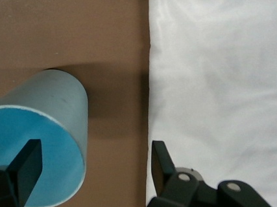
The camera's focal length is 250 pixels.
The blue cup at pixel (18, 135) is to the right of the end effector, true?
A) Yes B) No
B
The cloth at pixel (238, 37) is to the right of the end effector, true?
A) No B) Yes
B
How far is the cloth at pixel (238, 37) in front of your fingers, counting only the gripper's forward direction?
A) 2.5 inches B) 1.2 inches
B
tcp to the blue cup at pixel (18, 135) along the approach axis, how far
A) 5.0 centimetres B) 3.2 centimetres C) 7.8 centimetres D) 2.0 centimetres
B
